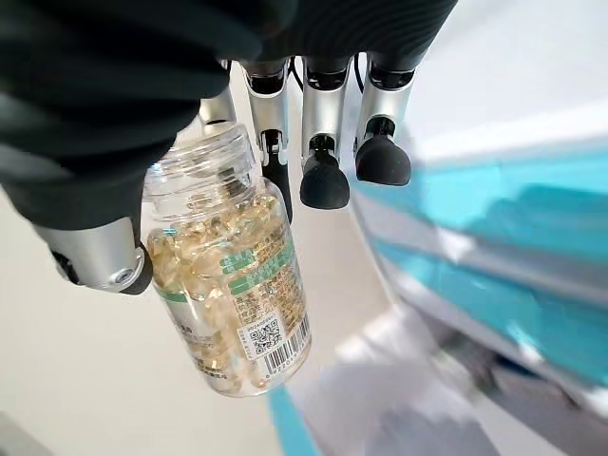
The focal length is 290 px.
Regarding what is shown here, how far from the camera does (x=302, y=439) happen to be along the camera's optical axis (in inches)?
9.43

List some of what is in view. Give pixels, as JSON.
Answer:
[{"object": "clear medicine bottle", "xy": [233, 286]}]

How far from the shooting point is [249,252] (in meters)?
0.10

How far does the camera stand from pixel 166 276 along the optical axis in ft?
0.31

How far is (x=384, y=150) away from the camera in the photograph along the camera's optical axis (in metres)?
0.10

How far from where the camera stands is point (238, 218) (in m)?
0.10

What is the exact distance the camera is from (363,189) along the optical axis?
0.33m

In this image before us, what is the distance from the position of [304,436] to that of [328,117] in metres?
0.25

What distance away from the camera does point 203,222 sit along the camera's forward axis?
0.311 feet

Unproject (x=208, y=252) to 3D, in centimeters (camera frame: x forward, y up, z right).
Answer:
(9.4, -0.7, -2.9)

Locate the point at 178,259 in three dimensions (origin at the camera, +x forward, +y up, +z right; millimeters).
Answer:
(94, -10, -39)

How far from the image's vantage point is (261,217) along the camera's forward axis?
0.10 meters
